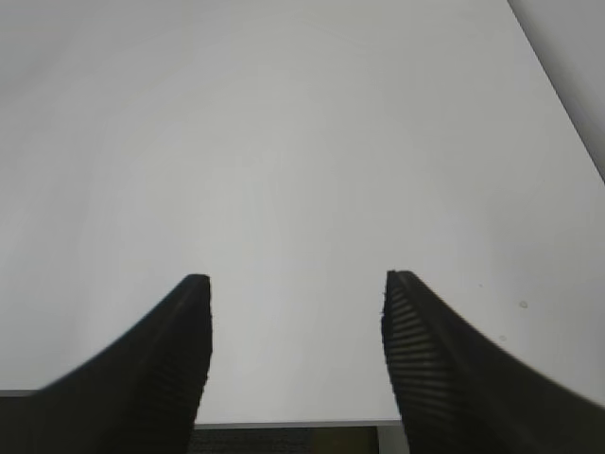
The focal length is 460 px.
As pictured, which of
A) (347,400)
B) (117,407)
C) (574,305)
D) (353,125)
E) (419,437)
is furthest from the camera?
(353,125)

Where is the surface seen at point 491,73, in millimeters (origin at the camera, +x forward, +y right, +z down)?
(552, 220, -161)

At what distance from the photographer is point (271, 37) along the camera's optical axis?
1.963ft

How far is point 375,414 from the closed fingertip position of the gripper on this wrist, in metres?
0.237

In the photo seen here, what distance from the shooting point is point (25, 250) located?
0.401 metres

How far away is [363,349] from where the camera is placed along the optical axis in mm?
349

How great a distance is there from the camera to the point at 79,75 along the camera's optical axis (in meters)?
0.549

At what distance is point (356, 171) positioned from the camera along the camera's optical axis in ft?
1.502

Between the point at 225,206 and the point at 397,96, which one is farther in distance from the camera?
the point at 397,96

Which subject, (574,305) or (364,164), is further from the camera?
(364,164)

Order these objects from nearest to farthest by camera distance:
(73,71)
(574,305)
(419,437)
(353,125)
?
(419,437) < (574,305) < (353,125) < (73,71)

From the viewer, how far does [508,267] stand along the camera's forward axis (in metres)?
0.392

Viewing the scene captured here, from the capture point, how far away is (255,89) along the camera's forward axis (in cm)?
53.5

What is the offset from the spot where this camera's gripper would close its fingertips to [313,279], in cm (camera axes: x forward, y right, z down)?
(26.4, 0.8, 3.3)

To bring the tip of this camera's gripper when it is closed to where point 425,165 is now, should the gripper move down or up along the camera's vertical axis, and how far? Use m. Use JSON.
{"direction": "up", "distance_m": 0.069}

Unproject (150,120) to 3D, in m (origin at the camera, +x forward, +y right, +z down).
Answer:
(0.503, -0.166, -0.096)

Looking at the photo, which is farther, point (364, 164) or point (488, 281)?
point (364, 164)

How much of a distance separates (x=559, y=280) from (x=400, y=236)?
0.132 metres

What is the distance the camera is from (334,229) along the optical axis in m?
0.415

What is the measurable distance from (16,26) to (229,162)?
38.8 centimetres

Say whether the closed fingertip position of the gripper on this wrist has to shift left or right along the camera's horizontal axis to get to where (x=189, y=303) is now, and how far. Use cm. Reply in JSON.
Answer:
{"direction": "left", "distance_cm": 2.3}

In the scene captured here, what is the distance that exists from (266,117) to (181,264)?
195 millimetres

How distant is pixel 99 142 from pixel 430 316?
0.465 m

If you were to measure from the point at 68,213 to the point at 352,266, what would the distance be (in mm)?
261

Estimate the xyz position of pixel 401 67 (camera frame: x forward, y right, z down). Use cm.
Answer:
(56.0, 11.6, -17.1)

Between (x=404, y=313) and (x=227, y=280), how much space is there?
0.296m

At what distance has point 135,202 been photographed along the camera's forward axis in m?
0.433
